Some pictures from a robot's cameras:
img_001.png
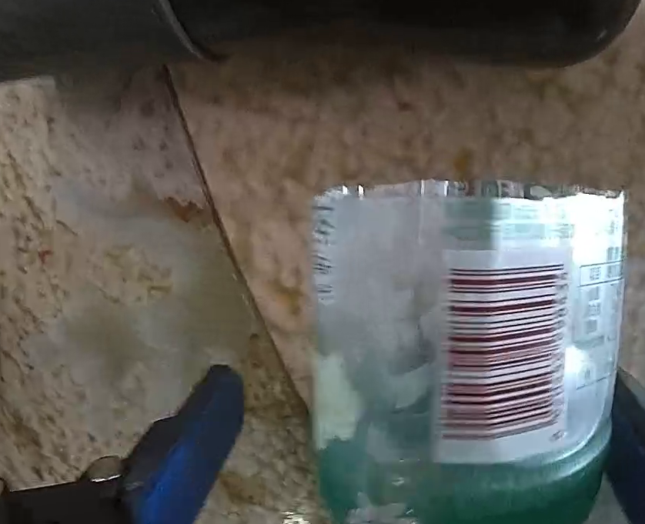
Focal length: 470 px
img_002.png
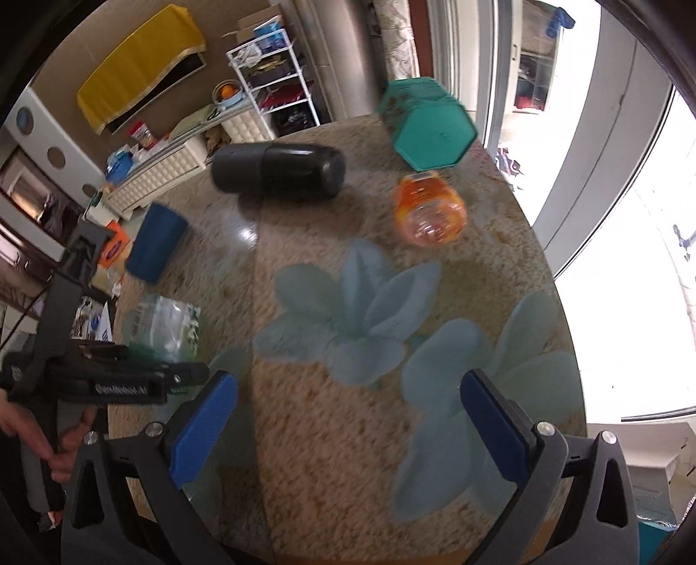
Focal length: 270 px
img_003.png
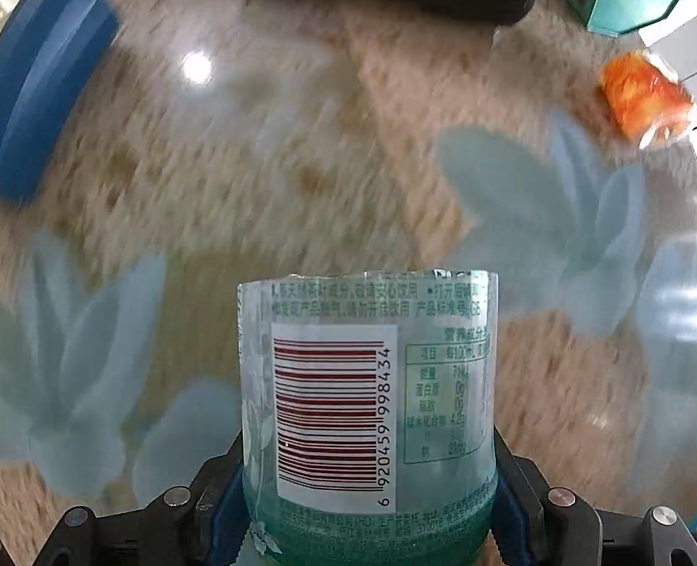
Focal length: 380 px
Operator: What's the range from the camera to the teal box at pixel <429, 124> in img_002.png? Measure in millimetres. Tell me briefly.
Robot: Maybe 242 mm.
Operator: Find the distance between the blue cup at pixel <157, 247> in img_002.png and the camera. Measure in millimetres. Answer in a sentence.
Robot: The camera is 318 mm from the blue cup at pixel <157, 247> in img_002.png.
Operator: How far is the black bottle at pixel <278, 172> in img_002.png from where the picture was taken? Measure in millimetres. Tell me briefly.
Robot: Somewhere near 276 mm.
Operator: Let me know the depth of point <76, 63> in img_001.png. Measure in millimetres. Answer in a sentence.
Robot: It's 90 mm away.
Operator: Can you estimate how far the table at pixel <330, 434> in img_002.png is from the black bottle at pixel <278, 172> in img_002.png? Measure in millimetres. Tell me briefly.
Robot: About 281 mm, straight-line.
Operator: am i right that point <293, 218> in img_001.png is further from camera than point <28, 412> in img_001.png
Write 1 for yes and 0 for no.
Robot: 0
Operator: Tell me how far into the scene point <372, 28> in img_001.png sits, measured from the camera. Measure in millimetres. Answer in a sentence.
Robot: It's about 79 mm away.
